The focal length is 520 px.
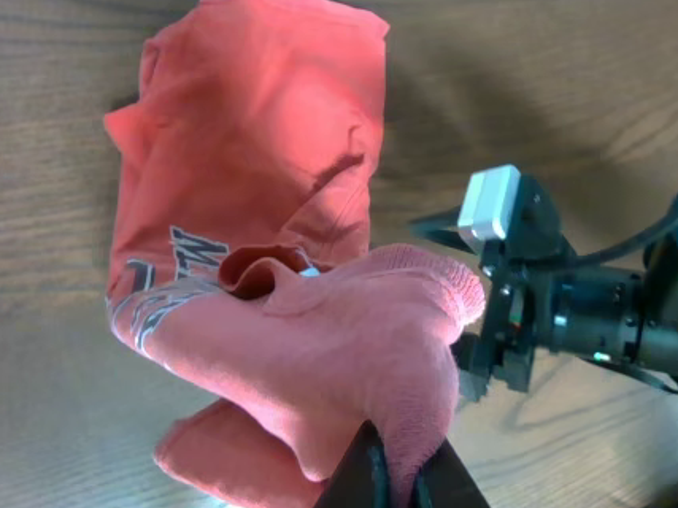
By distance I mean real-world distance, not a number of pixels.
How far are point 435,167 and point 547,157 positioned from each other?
0.129 meters

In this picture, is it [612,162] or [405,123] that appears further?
[612,162]

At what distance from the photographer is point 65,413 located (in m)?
0.414

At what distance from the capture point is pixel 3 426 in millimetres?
405

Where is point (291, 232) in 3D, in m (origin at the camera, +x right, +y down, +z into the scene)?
(-0.035, -0.016, 0.408)

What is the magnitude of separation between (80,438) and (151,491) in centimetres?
6.8

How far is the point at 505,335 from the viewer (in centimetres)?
27.7

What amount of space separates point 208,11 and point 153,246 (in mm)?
185

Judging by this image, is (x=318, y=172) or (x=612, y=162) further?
(x=612, y=162)

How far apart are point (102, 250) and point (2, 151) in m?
0.101

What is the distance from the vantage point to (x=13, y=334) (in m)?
0.411

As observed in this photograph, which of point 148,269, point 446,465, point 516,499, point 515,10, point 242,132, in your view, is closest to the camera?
point 446,465

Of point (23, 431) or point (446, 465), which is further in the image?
point (23, 431)

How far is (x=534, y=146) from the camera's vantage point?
0.521 metres

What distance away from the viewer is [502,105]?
51.7cm

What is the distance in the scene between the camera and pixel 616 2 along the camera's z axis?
56.0 cm

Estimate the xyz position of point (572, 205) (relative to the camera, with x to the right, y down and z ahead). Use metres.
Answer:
(0.249, -0.052, 0.527)

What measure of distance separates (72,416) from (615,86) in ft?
2.024

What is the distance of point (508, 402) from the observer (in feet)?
1.617

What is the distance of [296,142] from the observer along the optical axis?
42.9 cm

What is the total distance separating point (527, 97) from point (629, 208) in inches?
6.73

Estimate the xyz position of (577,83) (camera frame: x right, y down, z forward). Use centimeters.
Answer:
(26.1, -18.7, 53.9)

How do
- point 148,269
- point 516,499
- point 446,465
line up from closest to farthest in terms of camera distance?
point 446,465
point 148,269
point 516,499
